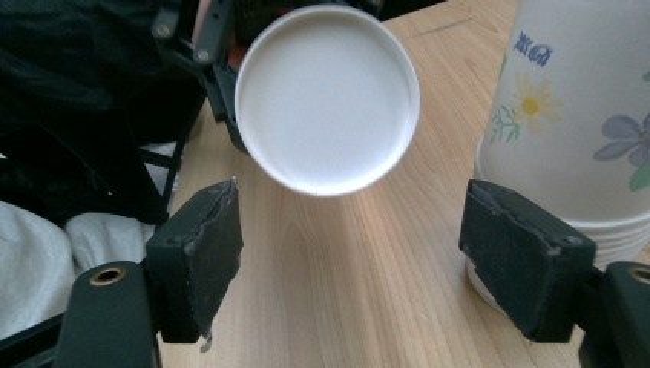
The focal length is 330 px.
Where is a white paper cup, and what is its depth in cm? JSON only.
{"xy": [328, 91], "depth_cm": 9.6}
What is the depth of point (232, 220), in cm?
9.1
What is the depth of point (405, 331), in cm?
20.6
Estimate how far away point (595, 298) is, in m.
0.063
